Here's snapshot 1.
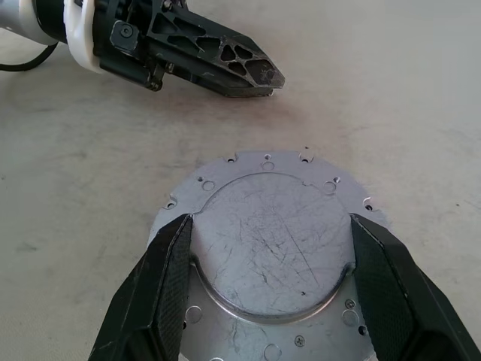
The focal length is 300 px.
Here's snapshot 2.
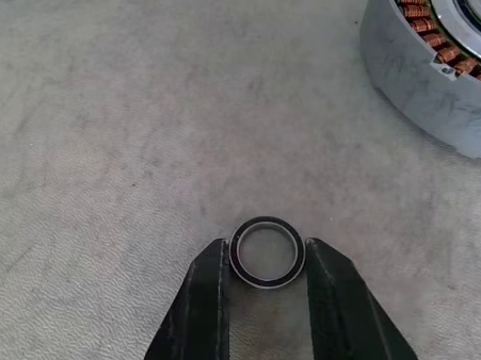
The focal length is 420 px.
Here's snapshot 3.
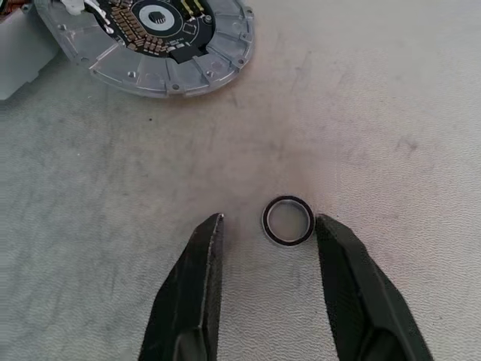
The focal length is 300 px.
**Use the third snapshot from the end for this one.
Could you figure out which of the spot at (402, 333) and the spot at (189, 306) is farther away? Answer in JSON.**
{"value": "spot at (189, 306)"}

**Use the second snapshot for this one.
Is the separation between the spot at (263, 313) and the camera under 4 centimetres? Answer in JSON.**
{"value": false}

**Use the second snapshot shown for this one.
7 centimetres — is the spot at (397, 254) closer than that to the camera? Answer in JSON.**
{"value": false}

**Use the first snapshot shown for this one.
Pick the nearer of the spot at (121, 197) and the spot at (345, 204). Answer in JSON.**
{"value": "spot at (345, 204)"}

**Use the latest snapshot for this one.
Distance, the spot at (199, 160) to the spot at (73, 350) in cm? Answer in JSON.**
{"value_cm": 7.2}

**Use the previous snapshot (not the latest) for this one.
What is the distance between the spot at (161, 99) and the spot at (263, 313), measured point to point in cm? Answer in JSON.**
{"value_cm": 7.2}

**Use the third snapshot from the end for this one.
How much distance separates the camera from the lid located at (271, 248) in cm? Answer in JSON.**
{"value_cm": 9.9}

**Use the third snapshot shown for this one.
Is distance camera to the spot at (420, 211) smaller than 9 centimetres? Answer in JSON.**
{"value": false}

